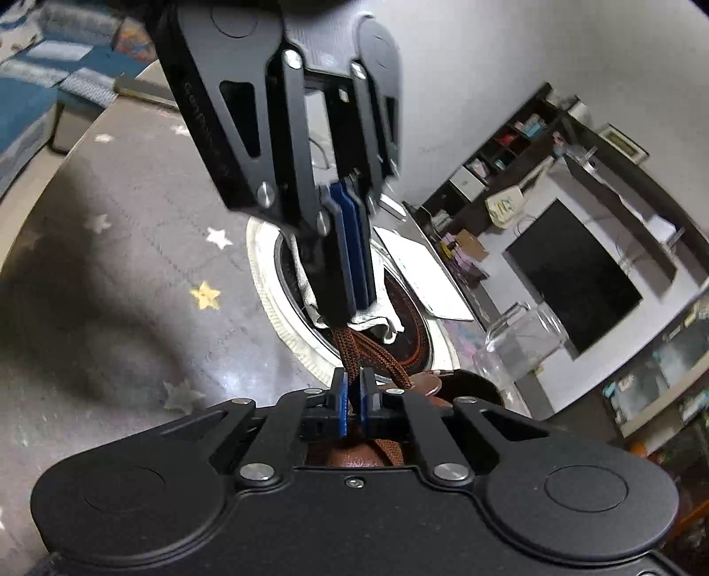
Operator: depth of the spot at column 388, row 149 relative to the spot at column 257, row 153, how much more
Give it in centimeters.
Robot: The front-to-back separation from the spot at column 257, row 153 back to the spot at column 388, row 149 is 5.0 cm.
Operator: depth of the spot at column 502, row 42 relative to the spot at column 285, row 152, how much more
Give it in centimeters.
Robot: The front-to-back separation from the spot at column 285, row 152 back to the spot at column 502, row 42 is 161.4 cm.
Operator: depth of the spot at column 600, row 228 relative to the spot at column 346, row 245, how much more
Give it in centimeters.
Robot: The front-to-back separation from the spot at column 346, row 245 back to the spot at column 600, row 228 is 175.4 cm.
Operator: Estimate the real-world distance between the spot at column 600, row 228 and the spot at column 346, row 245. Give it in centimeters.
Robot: The distance of the spot at column 600, row 228 from the spot at column 346, row 245 is about 255.0 cm.
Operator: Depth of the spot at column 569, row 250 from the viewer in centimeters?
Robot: The spot at column 569, row 250 lies at roughly 203.7 cm from the camera.
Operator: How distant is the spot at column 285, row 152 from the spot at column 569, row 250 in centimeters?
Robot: The spot at column 569, row 250 and the spot at column 285, row 152 sit about 251.4 cm from each other.
